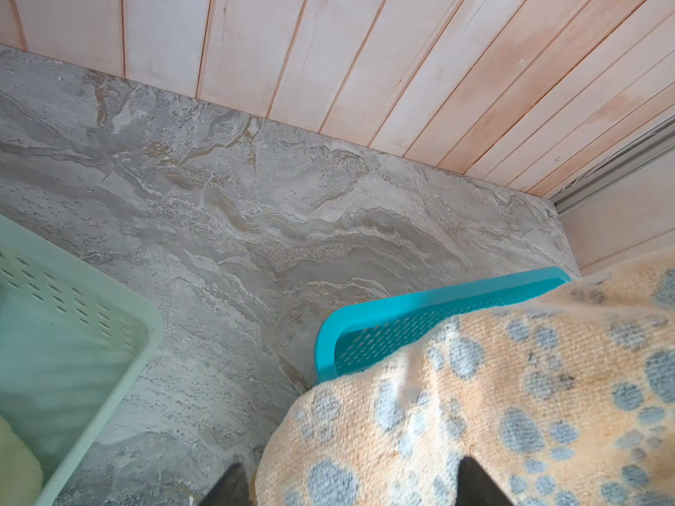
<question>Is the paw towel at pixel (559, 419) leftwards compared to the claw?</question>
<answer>No</answer>
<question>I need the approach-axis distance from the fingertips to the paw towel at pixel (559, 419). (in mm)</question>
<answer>86 millimeters</answer>
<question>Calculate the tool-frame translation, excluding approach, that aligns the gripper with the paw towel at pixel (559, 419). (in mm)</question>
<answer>127 millimeters to the right, 72 millimeters down</answer>
